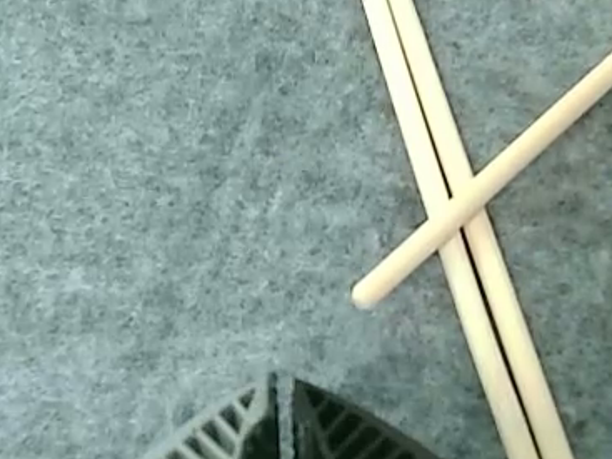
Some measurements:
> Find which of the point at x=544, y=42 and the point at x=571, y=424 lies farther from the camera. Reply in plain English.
Of the point at x=544, y=42 and the point at x=571, y=424, the more remote from the camera is the point at x=544, y=42.
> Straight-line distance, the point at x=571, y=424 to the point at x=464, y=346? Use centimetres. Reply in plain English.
The distance separating the point at x=571, y=424 and the point at x=464, y=346 is roughly 2.6cm.
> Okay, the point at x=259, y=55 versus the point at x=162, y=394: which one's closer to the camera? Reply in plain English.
Of the point at x=162, y=394 and the point at x=259, y=55, the one nearer the lens is the point at x=162, y=394.
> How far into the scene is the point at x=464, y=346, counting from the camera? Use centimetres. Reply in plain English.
The photo places the point at x=464, y=346 at a depth of 15.2cm.
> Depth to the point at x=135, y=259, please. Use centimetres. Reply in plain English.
From the lens, the point at x=135, y=259 is about 16.0cm away.
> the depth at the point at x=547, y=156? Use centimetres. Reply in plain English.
The point at x=547, y=156 appears at a camera distance of 16.5cm.
